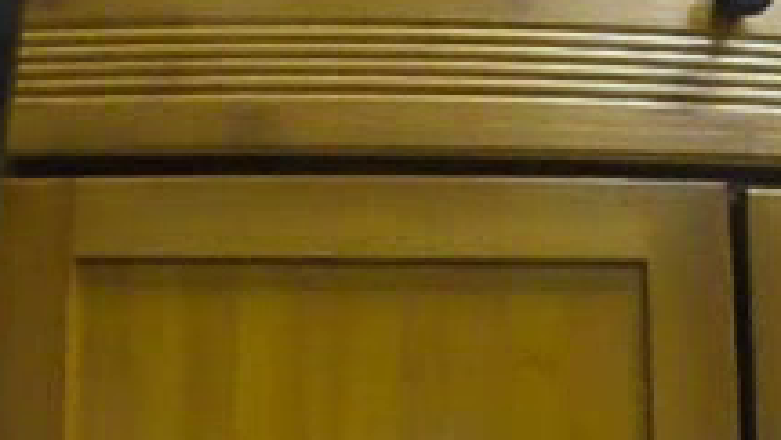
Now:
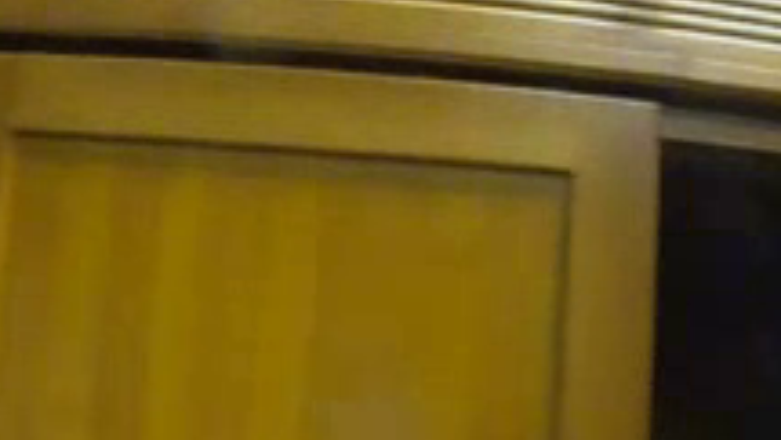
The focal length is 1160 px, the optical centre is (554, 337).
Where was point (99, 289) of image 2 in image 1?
[180, 412]
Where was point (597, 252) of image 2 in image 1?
[677, 341]
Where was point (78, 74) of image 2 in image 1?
[134, 195]
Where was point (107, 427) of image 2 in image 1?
out of view
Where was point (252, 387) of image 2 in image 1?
out of view
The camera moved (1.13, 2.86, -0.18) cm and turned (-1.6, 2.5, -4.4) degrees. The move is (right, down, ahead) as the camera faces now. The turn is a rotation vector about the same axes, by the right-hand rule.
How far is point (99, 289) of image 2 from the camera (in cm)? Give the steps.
Match in image 1: (180, 412)
Lens distortion: too large to triangulate
Depth by eye ≈ 39.7 cm
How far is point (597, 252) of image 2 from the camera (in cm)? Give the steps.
Match in image 1: (677, 341)
Lens distortion: too large to triangulate
Depth by eye ≈ 43.0 cm
